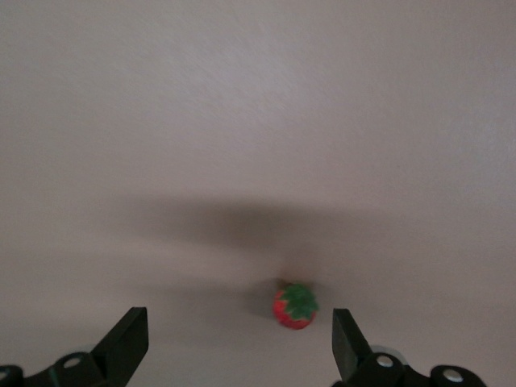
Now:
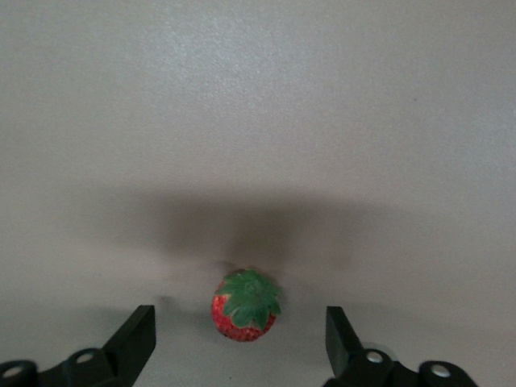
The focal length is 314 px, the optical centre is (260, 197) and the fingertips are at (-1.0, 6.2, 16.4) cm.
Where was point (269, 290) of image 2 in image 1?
[310, 295]
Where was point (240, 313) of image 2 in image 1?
[296, 312]
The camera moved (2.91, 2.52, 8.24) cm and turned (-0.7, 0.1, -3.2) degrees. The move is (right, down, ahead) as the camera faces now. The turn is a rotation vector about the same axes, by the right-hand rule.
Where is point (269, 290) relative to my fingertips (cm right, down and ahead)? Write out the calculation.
In image 1: (310, 295)
Lens distortion: small
Corrected for the turn = (310, 295) rotated by (0.7, -0.1, 3.2) degrees = (304, 293)
Disparity in x = 304 - 269 = 35 px
Pixels from centre = 304 - 260 = 44 px
Depth = (focal length × move right - pixels from centre × move ahead) / disparity = (314 × 2.91 - 44 × 8.24) / 35 = (913.74 - 362.56) / 35 = 551.18 / 35 = 15.7 cm
Right of the camera = (x - centre x) × depth / focal length = (269 - 260) × 15.7 / 314 = 0.4 cm
Down from the camera = (y - centre y) × depth / focal length = (290 - 197) × 15.7 / 314 = 4.6 cm
From the fingertips = (right, down, depth) - fingertips = (0.4, 4.6, 15.7) - (-1.0, 6.2, 16.4) = (1.4, -1.6, -0.7) cm
Would the fingertips close on that exact spot? maybe
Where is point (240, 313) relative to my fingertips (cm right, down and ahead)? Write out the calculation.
In image 1: (296, 312)
Lens distortion: small
Corrected for the turn = (296, 312) rotated by (0.7, -0.1, 3.2) degrees = (289, 309)
Disparity in x = 289 - 240 = 49 px
Pixels from centre = 289 - 260 = 29 px
Depth = (focal length × move right - pixels from centre × move ahead) / disparity = (314 × 2.91 - 29 × 8.24) / 49 = (913.74 - 238.96) / 49 = 674.78 / 49 = 13.8 cm
Right of the camera = (x - centre x) × depth / focal length = (240 - 260) × 13.8 / 314 = -0.9 cm
Down from the camera = (y - centre y) × depth / focal length = (313 - 197) × 13.8 / 314 = 5.1 cm
From the fingertips = (right, down, depth) - fingertips = (-0.9, 5.1, 13.8) - (-1.0, 6.2, 16.4) = (0.1, -1.1, -2.6) cm
Would the fingertips close on that exact spot? maybe
